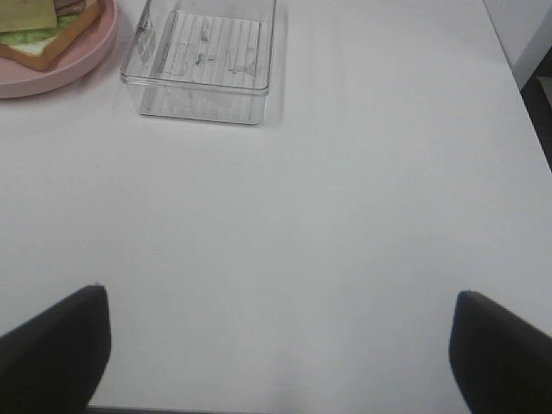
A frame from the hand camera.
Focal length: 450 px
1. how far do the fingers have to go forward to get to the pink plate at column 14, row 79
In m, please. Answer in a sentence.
For the fingertips to be even with the pink plate at column 14, row 79, the arm must advance 0.359 meters.
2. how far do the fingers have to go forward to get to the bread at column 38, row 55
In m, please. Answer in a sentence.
For the fingertips to be even with the bread at column 38, row 55, the arm must advance 0.363 meters.
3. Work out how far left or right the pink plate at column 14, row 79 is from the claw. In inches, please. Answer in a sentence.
The horizontal offset in the image from the tool tip to the pink plate at column 14, row 79 is 9.9 inches left.
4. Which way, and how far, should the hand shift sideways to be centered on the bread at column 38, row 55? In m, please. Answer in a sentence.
The side offset from the fingertips to the bread at column 38, row 55 works out to 0.227 meters left.
